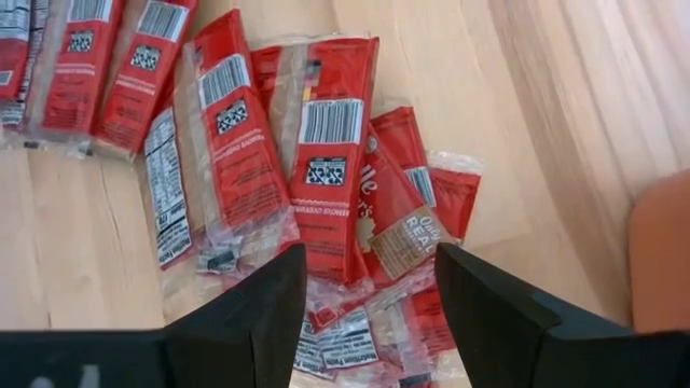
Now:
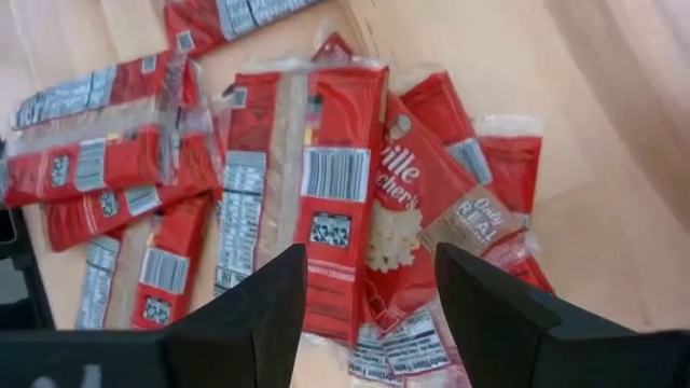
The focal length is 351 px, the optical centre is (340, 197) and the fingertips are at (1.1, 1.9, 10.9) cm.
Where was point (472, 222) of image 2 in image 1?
[416, 235]
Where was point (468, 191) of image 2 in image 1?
[416, 208]
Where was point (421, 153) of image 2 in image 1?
[380, 170]
